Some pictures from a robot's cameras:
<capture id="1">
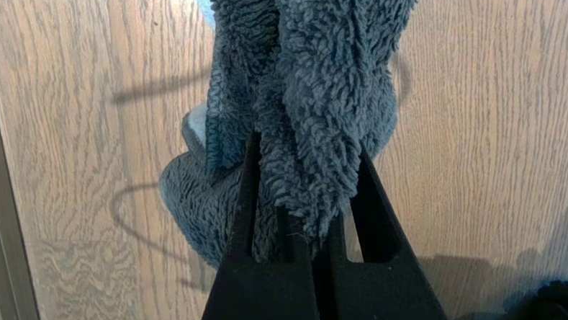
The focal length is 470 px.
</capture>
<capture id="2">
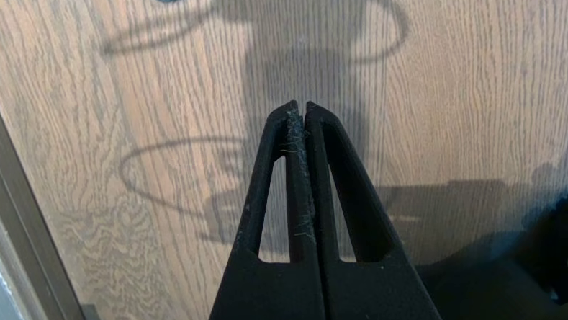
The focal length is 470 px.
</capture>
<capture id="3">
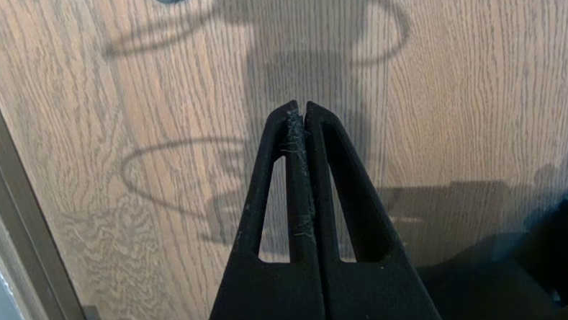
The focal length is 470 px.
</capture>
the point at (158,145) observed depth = 463 mm
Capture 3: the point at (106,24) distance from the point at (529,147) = 423 mm
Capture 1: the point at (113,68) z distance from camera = 411 mm
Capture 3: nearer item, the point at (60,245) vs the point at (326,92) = The point at (326,92)
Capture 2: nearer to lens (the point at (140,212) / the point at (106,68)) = The point at (106,68)
